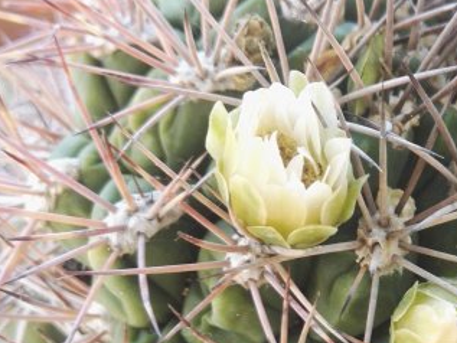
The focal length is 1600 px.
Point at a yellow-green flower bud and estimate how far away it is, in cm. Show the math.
Position in the image: (284, 163)
Edge pixels: (263, 88), (309, 247)
Apparent span = sqrt((309 - 263)**2 + (247 - 88)**2) = 166 px
Physical span ~ 3.0 cm
Distance = focal length * physical span / apparent span = 1600 * 3.0 / 166 = 28.9 cm
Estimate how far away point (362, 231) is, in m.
0.306
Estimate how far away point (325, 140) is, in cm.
29.5
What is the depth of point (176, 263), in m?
0.325
